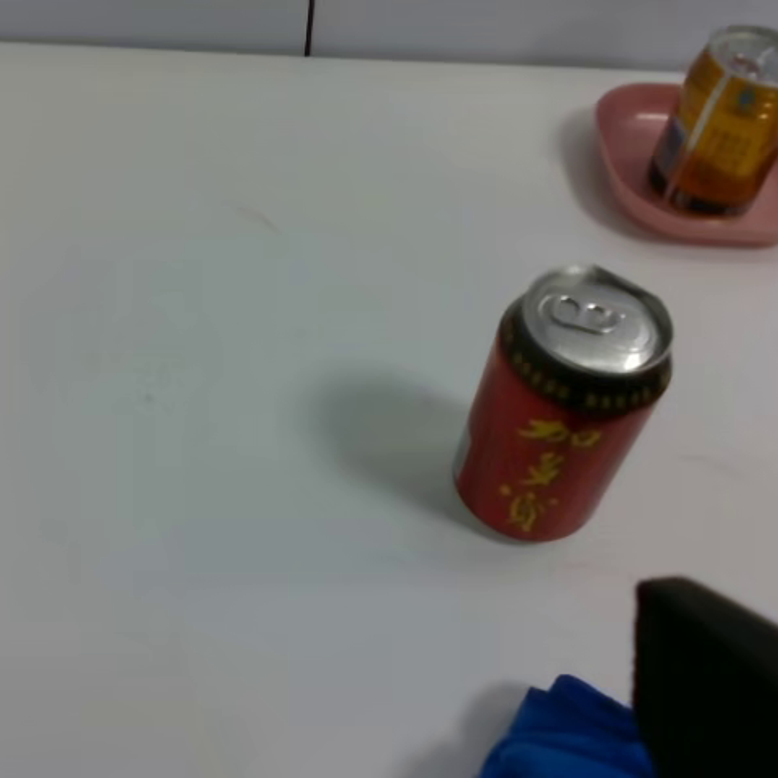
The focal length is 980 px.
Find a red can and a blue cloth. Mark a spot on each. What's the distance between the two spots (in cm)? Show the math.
Red can: pixel (564, 414), depth ~ 37.4 cm
Blue cloth: pixel (564, 738), depth ~ 36.6 cm
Offset in the image plane ~ 11.9 cm
Depth offset = 37.4 - 36.6 = 0.8 cm
Straight-line distance = sqrt(offset in the image plane**2 + depth offset**2) = sqrt(11.9**2 + 0.8**2) = 11.9 cm
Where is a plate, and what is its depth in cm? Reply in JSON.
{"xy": [621, 136], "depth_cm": 66.2}
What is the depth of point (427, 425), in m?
0.49
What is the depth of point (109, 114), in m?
0.65
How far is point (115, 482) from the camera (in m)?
0.46
